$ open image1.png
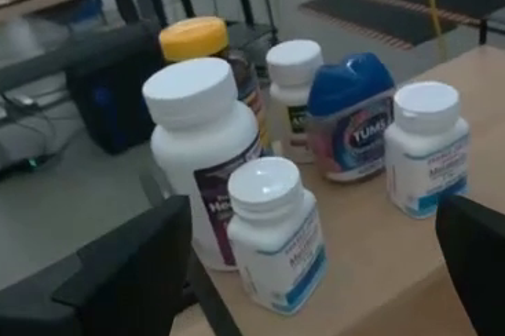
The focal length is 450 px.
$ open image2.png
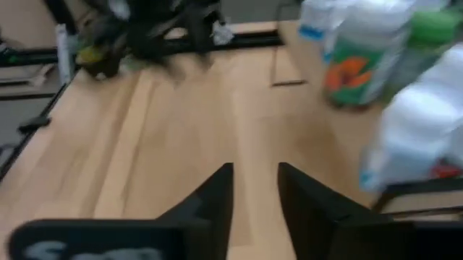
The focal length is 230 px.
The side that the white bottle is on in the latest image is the right.
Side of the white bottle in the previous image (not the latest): right.
